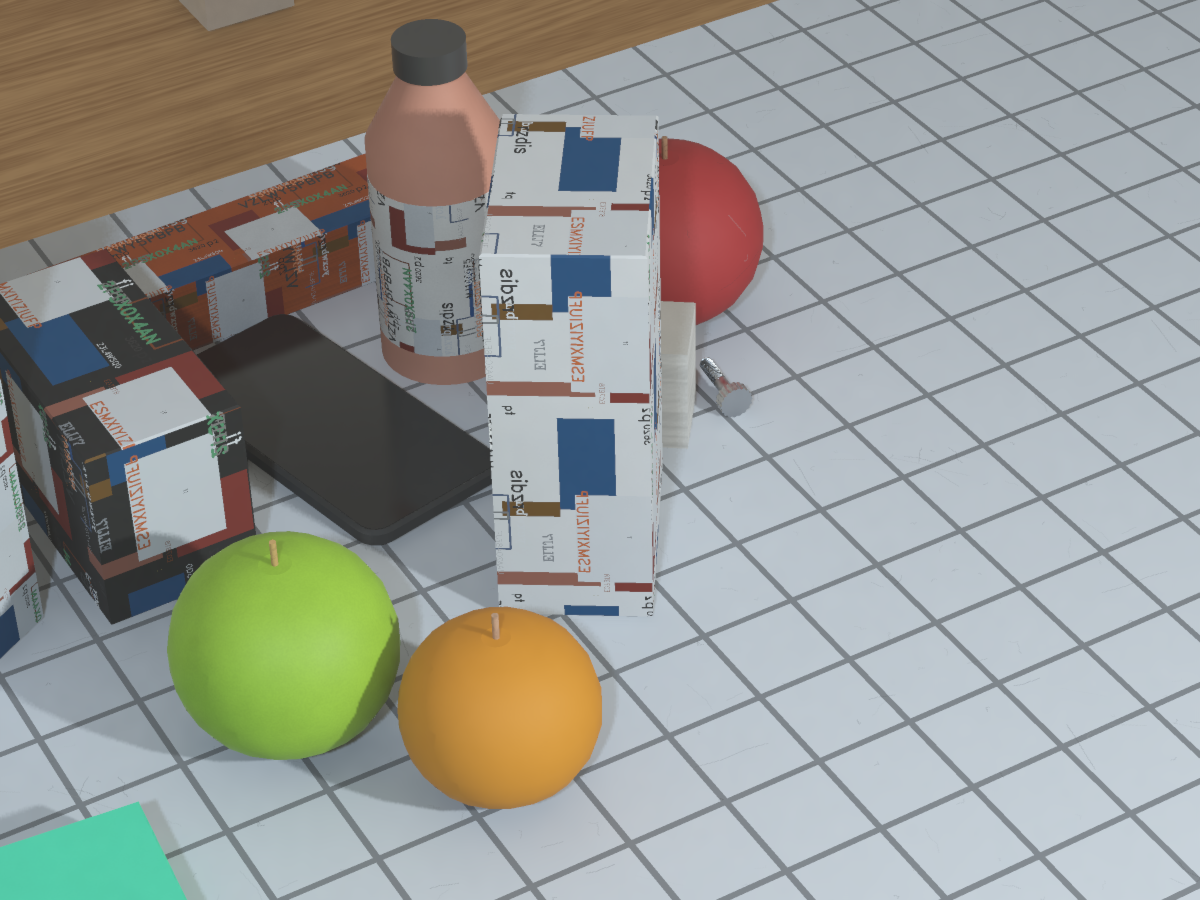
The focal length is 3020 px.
Pixel <229, 167> appears at a camera distance of 2.81 meters.
The scene depth at the bottle at <430, 206> is 1.22 meters.
The vector from the box at <119, 434> to the bottle at <430, 206> has a length of 0.17 meters.
Of pixel <376, 82> and the box at <119, 434>, the one with the larger depth is pixel <376, 82>.
The bolt at <729, 393> and pixel <56, 593> sit about 0.28 meters from each other.
The camera's distance to the bolt at <729, 393> comes out to 1.24 meters.
